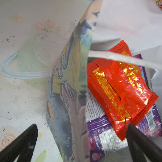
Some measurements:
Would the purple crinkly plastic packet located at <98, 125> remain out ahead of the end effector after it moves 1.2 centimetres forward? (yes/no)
yes
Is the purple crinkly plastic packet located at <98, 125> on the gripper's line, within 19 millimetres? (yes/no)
no
